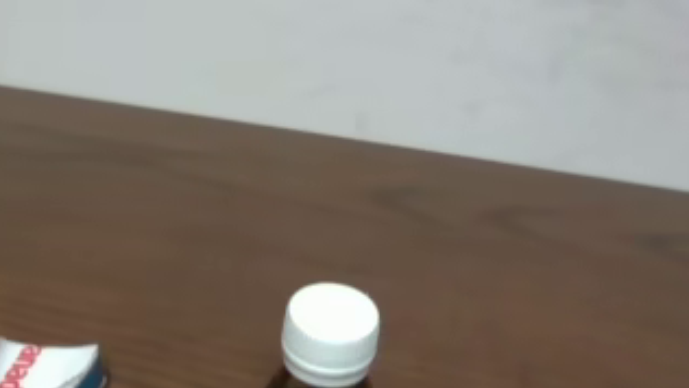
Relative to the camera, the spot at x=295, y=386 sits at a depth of 0.22 m.
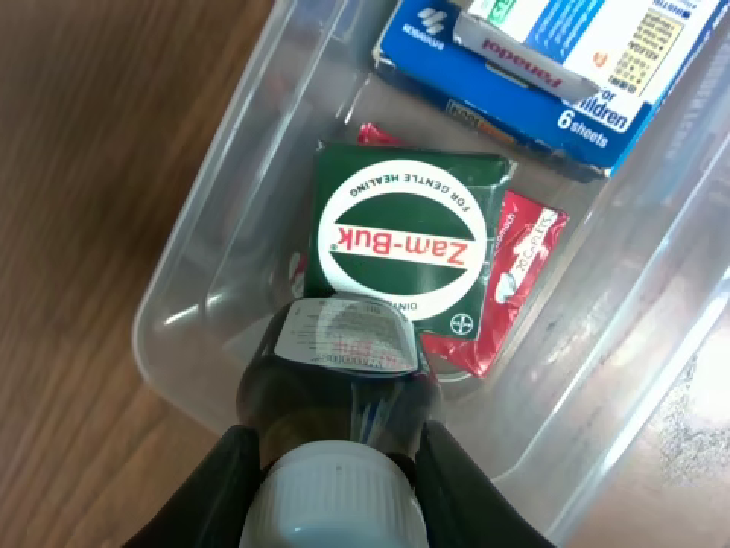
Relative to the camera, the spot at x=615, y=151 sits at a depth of 0.18 m.
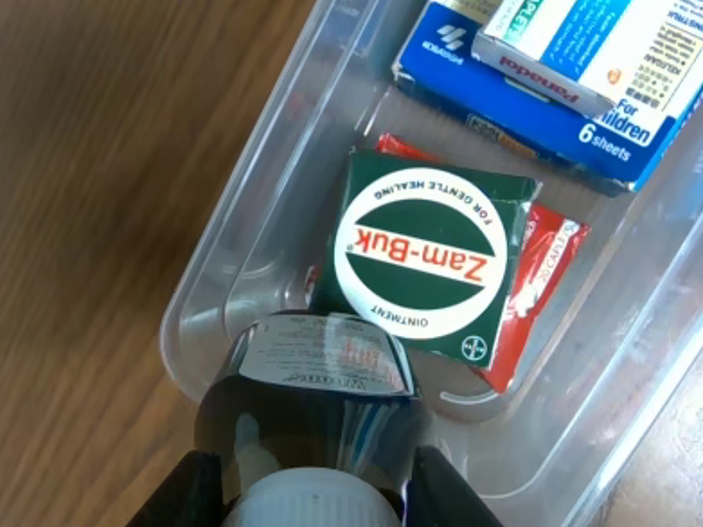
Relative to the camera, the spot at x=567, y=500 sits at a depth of 0.25 m.
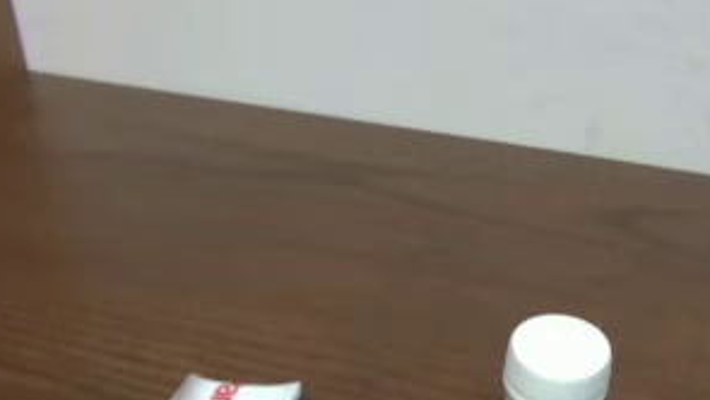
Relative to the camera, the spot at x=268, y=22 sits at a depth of 0.65 m.
